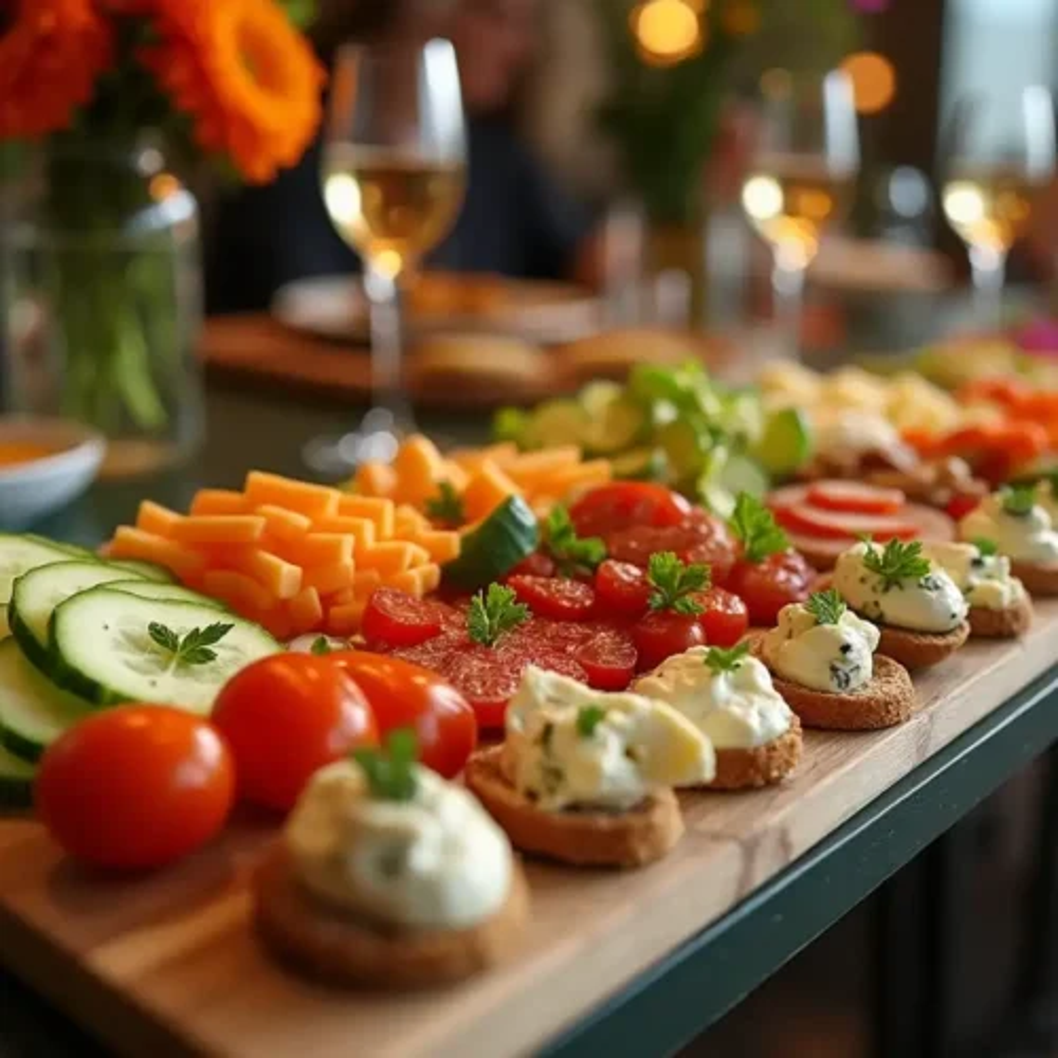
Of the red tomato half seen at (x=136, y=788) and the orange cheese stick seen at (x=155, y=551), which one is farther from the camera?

the orange cheese stick

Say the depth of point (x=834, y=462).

roughly 83.1 centimeters

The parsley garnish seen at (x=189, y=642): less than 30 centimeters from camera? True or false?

false

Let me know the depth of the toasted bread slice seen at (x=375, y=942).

roughly 47.0 centimeters

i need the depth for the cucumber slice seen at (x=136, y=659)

roughly 57.1 centimeters

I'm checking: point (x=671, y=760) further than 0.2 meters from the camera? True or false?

true

